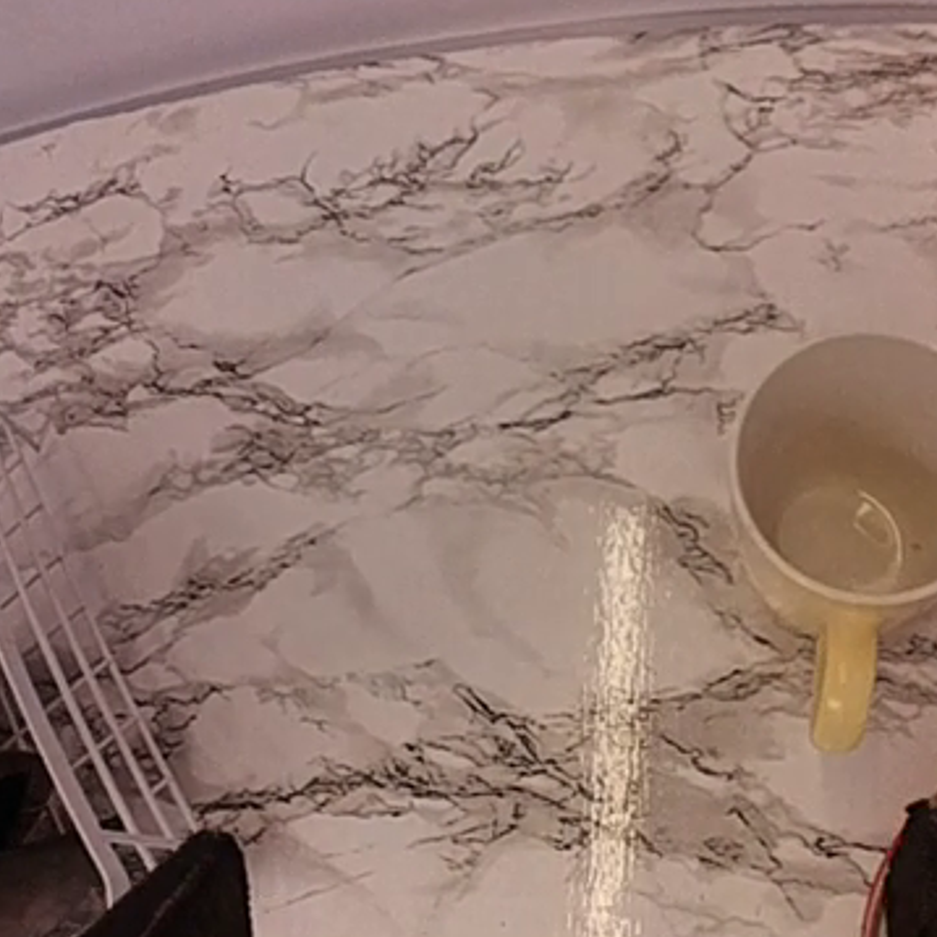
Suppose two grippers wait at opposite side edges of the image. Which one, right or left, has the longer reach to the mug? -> Left.
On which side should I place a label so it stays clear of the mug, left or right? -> Left.
